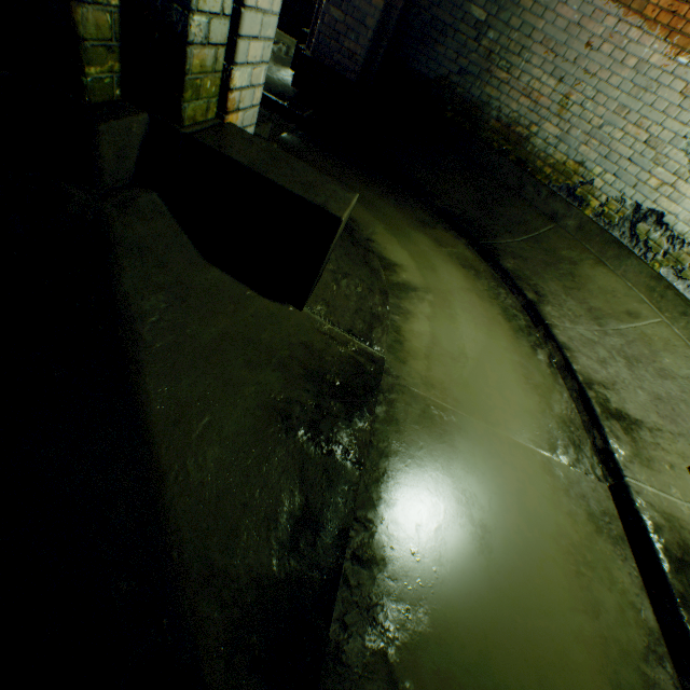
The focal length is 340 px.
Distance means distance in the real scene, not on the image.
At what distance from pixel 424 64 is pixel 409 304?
4142 mm

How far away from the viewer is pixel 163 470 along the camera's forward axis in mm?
1033

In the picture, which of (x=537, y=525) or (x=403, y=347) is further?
(x=403, y=347)

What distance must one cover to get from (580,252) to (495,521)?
380cm

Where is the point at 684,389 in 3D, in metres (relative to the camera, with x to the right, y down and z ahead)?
(2.83, 0.37, 2.88)

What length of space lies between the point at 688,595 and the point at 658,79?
4.77 m

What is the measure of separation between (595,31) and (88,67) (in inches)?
205

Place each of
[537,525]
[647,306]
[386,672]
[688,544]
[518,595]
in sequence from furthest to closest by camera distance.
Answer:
1. [647,306]
2. [688,544]
3. [537,525]
4. [518,595]
5. [386,672]

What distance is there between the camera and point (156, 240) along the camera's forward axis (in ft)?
4.44

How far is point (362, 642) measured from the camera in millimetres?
1122

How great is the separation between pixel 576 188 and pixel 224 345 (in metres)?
4.94

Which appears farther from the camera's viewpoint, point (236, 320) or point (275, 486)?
point (236, 320)

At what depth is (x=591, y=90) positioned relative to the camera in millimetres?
4031

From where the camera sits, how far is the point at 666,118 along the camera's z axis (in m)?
3.65

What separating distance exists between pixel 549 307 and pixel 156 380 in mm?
3462

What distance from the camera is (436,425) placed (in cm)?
189

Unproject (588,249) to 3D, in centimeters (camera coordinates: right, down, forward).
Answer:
(295, -116, 418)

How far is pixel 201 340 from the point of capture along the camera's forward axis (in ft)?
4.38

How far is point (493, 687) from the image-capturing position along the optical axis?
1.19 meters

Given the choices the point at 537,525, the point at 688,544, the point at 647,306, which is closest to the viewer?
the point at 537,525

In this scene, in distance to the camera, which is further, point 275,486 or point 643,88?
point 643,88

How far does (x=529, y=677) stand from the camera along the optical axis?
1.26 meters

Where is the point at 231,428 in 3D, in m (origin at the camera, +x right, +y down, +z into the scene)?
(-0.40, 0.30, 1.22)
